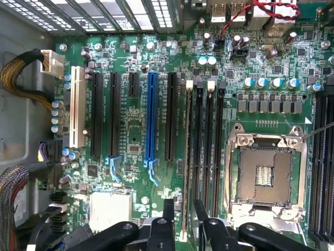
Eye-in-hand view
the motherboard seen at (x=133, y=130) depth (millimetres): 223
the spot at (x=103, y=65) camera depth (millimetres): 225
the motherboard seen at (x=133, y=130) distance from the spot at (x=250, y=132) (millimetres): 122
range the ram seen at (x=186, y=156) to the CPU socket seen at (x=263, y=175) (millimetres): 81
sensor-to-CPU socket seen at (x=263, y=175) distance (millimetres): 205
